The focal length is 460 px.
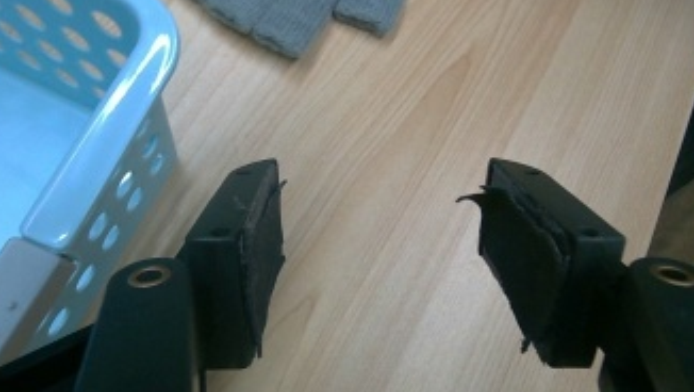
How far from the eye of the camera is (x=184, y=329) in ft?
0.213

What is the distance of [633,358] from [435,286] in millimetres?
125

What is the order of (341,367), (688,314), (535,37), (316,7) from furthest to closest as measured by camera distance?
(535,37)
(316,7)
(341,367)
(688,314)

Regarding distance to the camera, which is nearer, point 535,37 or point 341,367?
point 341,367

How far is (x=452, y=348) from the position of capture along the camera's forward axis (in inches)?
7.34

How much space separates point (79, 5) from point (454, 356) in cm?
17.5

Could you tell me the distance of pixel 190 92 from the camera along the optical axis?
0.201 metres

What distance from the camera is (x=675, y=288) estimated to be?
0.068 metres

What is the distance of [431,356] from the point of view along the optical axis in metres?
0.184

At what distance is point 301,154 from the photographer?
0.201 m

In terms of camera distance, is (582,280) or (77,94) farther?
(77,94)

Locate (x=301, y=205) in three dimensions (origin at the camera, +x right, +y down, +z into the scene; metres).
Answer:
(-0.019, 0.004, 0.194)

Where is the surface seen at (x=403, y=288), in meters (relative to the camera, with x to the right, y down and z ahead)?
(0.023, 0.038, 0.191)

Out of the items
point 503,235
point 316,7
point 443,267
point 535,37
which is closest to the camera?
point 503,235

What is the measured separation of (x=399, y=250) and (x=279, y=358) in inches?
2.56

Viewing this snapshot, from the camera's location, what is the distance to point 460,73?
23.1 centimetres

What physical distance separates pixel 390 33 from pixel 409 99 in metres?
0.038

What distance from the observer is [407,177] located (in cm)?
20.7

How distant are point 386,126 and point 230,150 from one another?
0.070m

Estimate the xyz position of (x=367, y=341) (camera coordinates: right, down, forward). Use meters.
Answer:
(0.008, 0.058, 0.181)

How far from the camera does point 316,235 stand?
0.627ft

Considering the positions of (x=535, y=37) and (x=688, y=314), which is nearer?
(x=688, y=314)

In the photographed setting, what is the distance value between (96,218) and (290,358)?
8.5 centimetres
